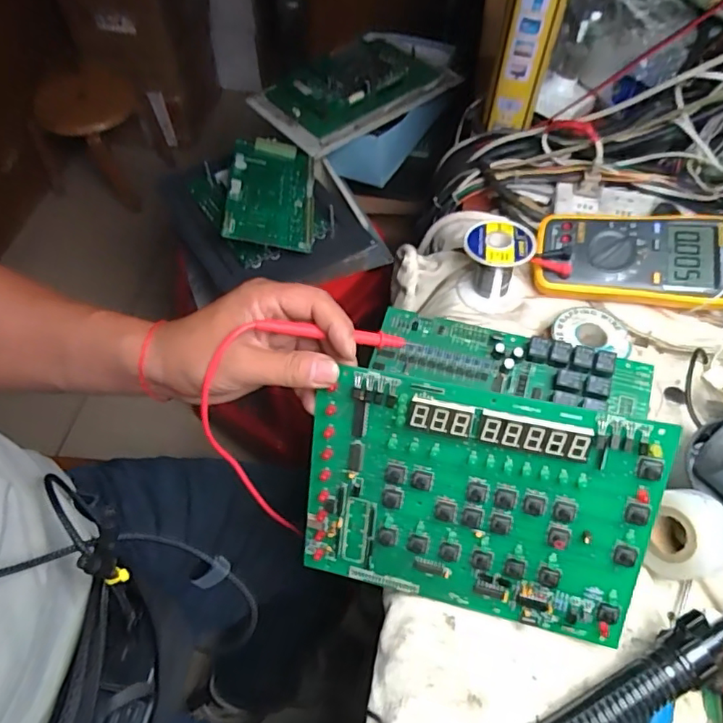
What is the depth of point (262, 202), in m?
0.776
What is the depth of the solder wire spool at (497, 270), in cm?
53.1
